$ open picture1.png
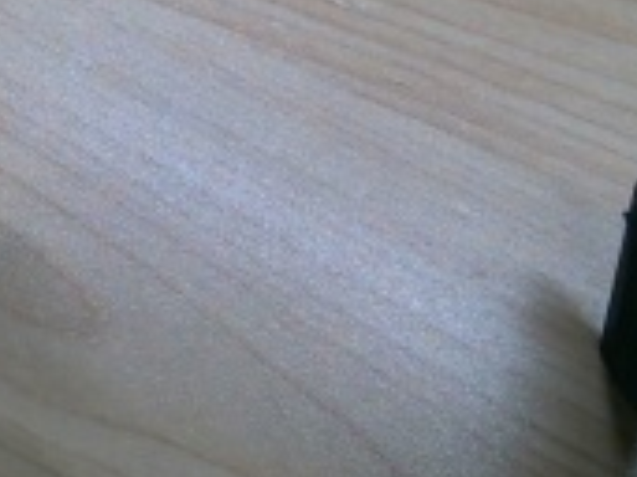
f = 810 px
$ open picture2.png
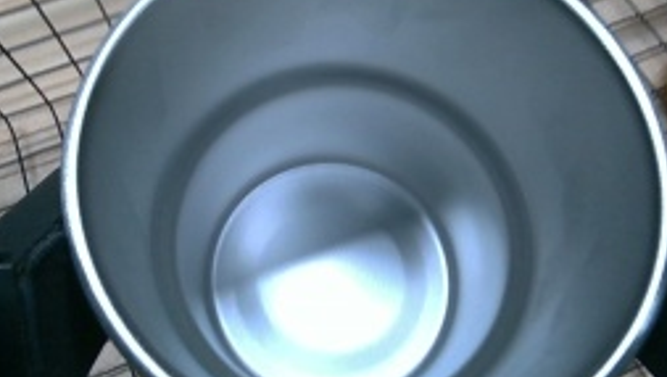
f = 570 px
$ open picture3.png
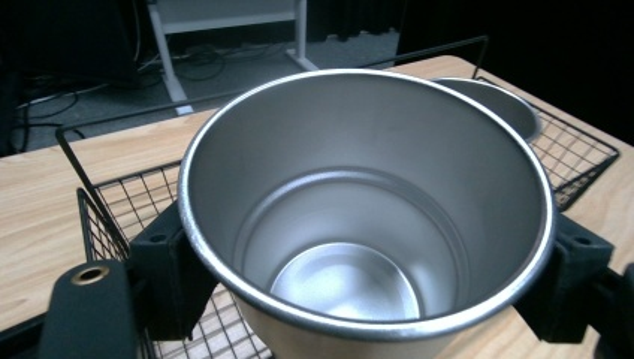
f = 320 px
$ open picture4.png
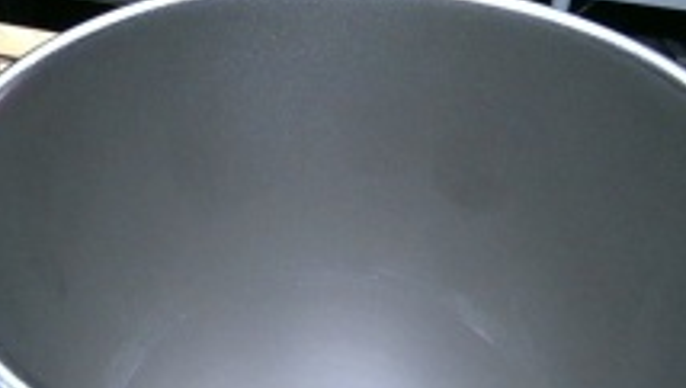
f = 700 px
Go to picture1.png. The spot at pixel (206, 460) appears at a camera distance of 9.5 cm.
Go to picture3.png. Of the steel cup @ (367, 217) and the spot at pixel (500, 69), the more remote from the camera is the spot at pixel (500, 69).
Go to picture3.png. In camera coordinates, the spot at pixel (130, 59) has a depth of 131.3 cm.
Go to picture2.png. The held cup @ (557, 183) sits 8.9 cm from the camera.
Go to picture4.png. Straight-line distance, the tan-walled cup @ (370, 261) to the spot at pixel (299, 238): 1.3 cm.
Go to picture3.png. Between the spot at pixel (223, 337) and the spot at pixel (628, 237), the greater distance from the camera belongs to the spot at pixel (628, 237).
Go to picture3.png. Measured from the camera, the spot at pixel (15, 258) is 24.3 cm away.
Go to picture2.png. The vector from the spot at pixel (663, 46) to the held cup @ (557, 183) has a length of 12.7 cm.
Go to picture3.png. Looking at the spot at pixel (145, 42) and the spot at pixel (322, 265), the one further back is the spot at pixel (145, 42).
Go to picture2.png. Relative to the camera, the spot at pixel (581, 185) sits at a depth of 8.4 cm.
